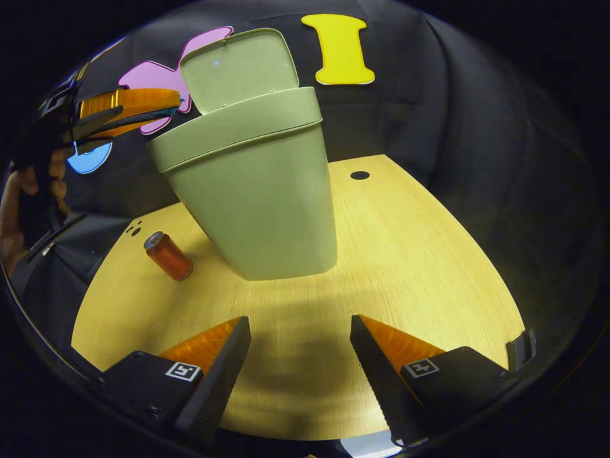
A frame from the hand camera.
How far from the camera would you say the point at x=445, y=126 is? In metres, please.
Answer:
0.481 metres
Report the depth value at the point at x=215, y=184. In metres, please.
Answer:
0.201 metres
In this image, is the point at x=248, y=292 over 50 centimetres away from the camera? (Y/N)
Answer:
N
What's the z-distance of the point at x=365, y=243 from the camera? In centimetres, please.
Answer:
34.2 centimetres
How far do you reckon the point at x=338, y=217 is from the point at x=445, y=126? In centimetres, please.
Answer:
55.0 centimetres
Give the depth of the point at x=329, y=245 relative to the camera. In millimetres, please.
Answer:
285 millimetres
